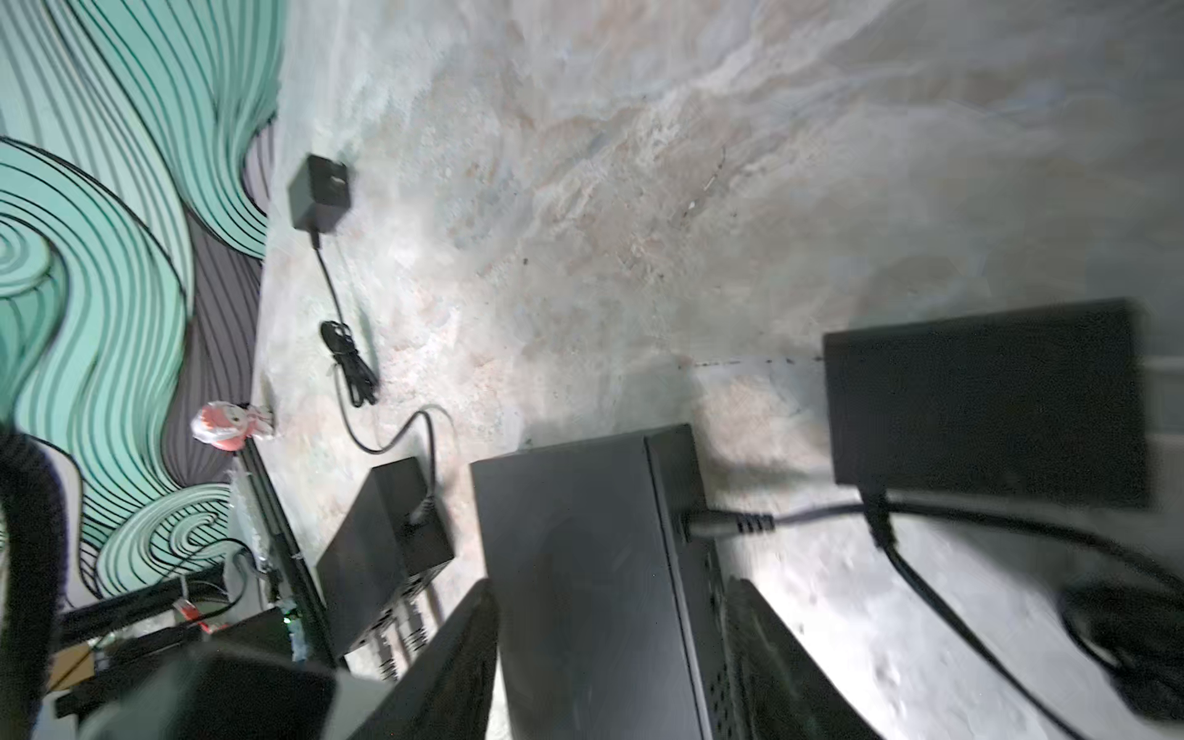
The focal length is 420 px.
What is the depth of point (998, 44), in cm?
9.6
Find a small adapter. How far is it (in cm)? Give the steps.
Pixel: (318, 191)
Edge pixels: (310, 232), (329, 159)
Apparent size = √((329 − 310)² + (232 − 159)²) = 75 px
Real size ≈ 5.5 cm
Distance = focal length × real size / apparent size = 420 × 5.5 / 75 = 30.8 cm
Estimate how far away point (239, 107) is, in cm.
43.3
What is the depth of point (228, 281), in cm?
49.5
